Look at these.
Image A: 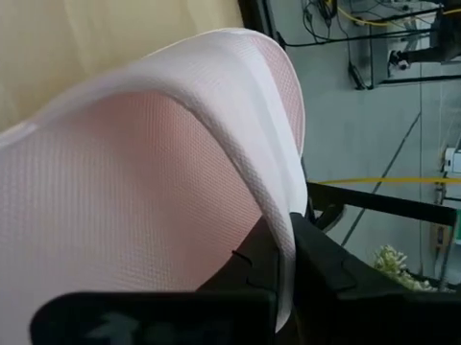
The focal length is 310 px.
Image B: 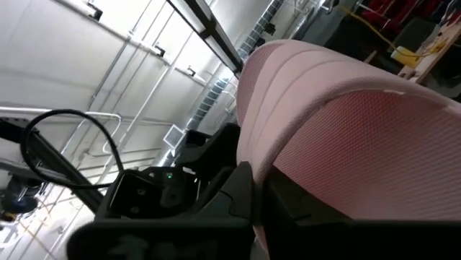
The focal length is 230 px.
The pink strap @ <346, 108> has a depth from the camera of 0.4 feet.
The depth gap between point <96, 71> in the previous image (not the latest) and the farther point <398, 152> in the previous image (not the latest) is 10.6 feet.
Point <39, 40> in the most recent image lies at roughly 5.7 feet from the camera.
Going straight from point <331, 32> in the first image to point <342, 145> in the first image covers 2.7 feet.
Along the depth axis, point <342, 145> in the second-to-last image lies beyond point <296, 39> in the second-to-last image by 1.9 feet.
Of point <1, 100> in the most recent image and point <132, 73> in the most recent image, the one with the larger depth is point <132, 73> in the most recent image.
